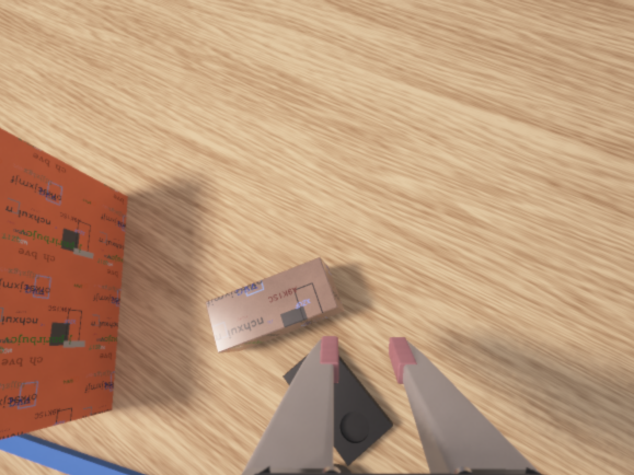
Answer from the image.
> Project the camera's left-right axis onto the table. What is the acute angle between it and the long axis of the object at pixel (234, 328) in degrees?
19
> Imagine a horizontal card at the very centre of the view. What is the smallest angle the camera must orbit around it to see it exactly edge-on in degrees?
69
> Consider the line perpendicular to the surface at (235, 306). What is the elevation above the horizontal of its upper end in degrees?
90
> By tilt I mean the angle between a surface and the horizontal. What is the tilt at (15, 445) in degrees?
0
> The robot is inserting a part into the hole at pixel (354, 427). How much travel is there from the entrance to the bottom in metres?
0.004
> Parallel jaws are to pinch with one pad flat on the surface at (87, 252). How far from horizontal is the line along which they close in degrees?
0
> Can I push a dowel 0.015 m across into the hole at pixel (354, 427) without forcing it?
Yes.
